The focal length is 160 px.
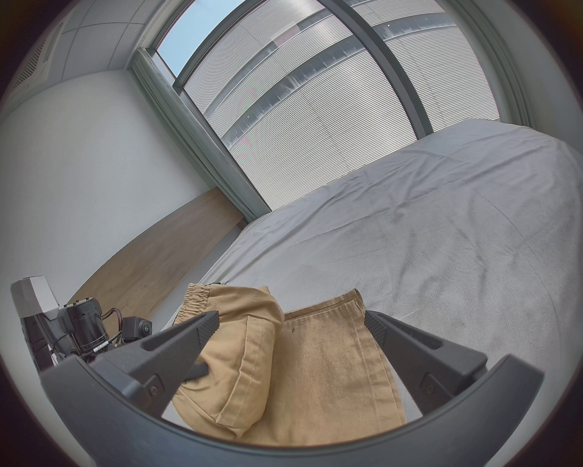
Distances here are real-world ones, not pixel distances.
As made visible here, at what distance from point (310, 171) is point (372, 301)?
110.3cm

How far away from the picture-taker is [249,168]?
129.1 centimetres

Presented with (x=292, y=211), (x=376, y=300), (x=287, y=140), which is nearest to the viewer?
(x=376, y=300)

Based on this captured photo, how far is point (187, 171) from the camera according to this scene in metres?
1.210

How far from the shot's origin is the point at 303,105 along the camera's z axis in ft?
3.011

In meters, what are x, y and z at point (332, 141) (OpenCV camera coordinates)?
(0.297, -0.651, 1.003)

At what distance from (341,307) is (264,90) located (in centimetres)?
139.2

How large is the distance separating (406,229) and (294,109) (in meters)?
1.107

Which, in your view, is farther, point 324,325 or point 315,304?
point 315,304

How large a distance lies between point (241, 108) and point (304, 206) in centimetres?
98.1

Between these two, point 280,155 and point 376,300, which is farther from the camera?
point 280,155

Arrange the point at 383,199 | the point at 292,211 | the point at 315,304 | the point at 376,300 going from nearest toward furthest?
the point at 376,300, the point at 315,304, the point at 383,199, the point at 292,211

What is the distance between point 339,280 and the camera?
314 mm

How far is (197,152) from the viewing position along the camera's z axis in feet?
3.760

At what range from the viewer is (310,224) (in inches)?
24.77

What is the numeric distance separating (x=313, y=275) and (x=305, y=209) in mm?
511

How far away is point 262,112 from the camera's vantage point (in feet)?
3.318

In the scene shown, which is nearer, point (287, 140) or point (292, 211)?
point (292, 211)

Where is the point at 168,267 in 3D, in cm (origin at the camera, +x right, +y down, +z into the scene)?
(-75.8, 20.8, 81.3)

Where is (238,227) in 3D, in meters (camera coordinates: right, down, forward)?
(-0.481, -0.059, 1.408)

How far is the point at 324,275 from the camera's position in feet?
1.160

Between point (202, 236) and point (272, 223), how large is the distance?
1.808 ft

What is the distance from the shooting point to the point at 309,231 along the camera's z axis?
1.901ft
